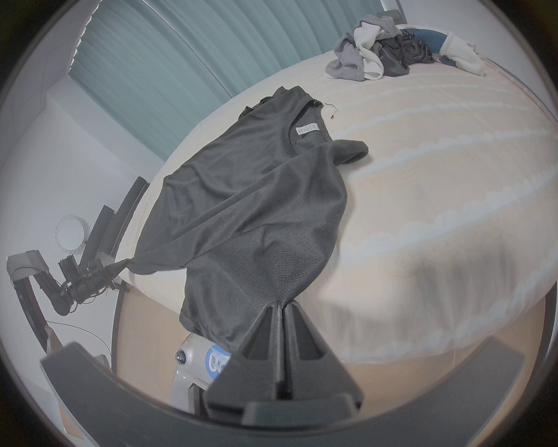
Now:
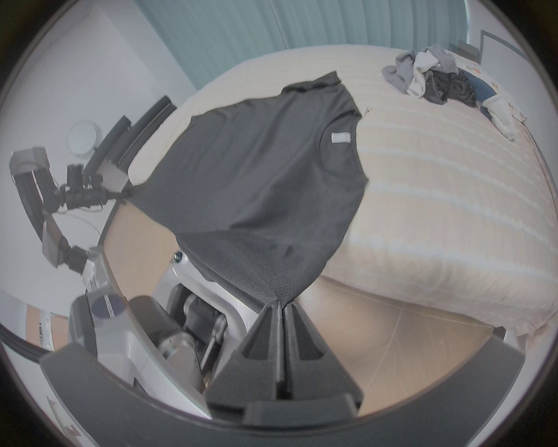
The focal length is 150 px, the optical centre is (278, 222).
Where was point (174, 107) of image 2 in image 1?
[149, 184]
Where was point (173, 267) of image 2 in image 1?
[181, 369]
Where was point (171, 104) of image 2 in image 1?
[146, 183]
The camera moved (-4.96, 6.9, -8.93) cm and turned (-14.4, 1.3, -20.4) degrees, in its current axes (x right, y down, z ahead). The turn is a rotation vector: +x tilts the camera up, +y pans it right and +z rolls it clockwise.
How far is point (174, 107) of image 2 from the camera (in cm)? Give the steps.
In image 1: (149, 184)
Lens distortion: too large to triangulate
Estimated depth ≈ 164.7 cm
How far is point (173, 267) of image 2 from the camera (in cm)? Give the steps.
In image 1: (181, 369)
Lens distortion: too large to triangulate
Estimated depth ≈ 44.2 cm
